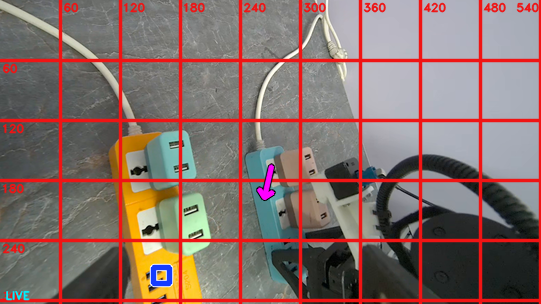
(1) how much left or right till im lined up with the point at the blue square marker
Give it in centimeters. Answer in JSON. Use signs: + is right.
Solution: {"right_cm": -7}
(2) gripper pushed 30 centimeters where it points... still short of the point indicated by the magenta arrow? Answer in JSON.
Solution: {"answer": false}
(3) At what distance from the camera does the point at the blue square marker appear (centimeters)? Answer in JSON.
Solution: {"answer_cm": 20}
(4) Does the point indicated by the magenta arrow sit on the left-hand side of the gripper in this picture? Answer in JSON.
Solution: {"answer": false}
